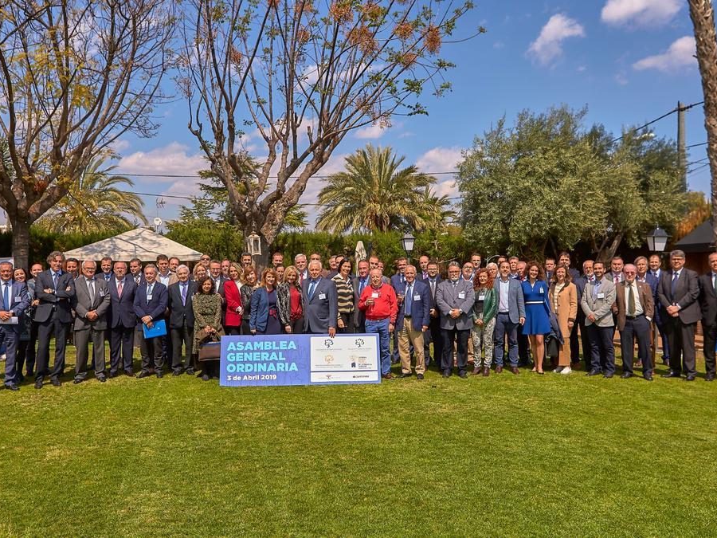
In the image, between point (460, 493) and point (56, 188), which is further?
point (56, 188)

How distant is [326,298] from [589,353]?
166 inches

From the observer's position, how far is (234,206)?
15.1m

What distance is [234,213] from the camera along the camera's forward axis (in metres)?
15.5

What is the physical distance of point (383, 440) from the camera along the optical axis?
5539 millimetres

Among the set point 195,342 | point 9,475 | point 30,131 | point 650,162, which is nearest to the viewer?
point 9,475

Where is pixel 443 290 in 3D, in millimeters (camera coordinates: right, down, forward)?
(1281, 323, 8623)

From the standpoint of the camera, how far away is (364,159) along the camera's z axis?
31.7 meters

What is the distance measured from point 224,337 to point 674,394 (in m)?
6.06

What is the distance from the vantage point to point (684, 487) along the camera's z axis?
14.1ft

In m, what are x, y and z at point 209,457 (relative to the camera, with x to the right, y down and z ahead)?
(-1.32, 1.68, 5.07)

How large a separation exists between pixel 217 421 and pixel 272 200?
9.52 metres

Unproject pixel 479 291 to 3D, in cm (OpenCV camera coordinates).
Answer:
(184, 34, 872)

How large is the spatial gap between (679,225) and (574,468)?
77.1 feet

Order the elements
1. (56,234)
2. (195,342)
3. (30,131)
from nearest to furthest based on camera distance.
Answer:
1. (195,342)
2. (30,131)
3. (56,234)

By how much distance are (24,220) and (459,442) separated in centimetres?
1262

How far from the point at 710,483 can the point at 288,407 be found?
431cm

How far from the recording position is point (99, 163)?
3283cm

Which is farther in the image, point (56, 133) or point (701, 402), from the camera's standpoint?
point (56, 133)

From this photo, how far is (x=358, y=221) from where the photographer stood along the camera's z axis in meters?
31.0

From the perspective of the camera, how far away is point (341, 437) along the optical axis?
222 inches

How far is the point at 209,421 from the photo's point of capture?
20.6 ft

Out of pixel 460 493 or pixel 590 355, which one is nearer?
pixel 460 493
